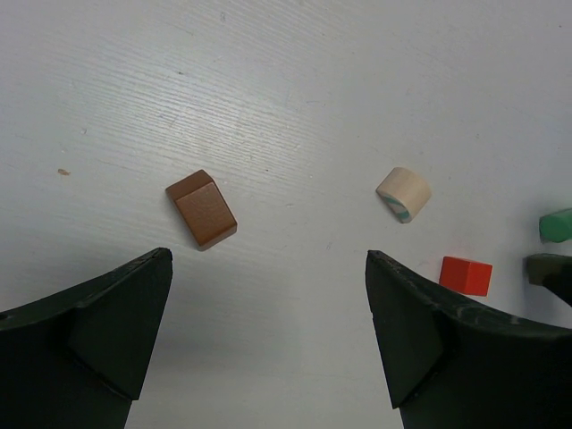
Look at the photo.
Answer this for the image: the surface at (73, 258) closer to the camera than the surface at (285, 377)?
yep
Answer this for the image: the surface at (130, 356) closer to the camera than the surface at (510, 236)?
yep
Say the depth of the surface at (180, 238).
approx. 25.2 centimeters
what's the real distance the surface at (54, 256) to the surface at (285, 377)
approx. 19.6 centimeters
Tell me how far into the scene the surface at (54, 256) sits, measured from the camera.
approx. 22.6 centimeters
Is the surface at (239, 156) out past 10 centimeters from the camera?
yep
